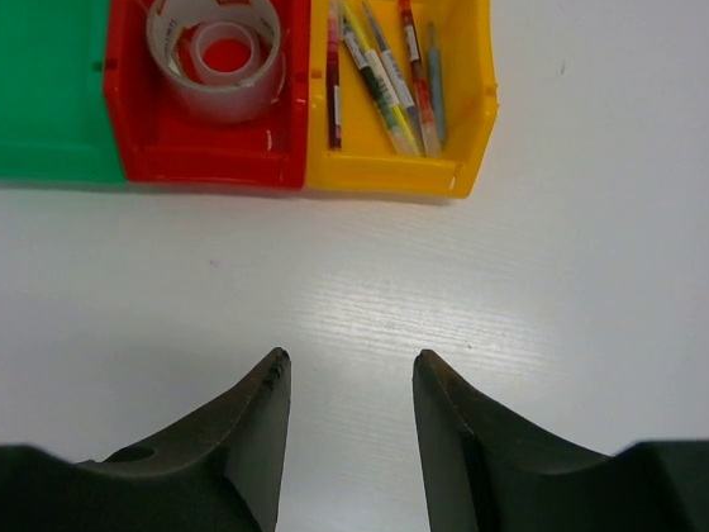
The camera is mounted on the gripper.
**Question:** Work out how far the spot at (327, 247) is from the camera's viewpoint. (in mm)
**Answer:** Somewhere near 369 millimetres.

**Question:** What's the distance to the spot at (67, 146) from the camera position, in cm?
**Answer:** The spot at (67, 146) sits about 31.8 centimetres away.

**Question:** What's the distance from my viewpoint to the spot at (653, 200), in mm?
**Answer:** 402 millimetres.

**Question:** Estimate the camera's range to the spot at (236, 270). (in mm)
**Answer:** Looks like 359 millimetres.

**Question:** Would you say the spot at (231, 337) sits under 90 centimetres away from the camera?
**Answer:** Yes

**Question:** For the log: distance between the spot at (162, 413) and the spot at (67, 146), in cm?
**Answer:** approx 18.6 centimetres

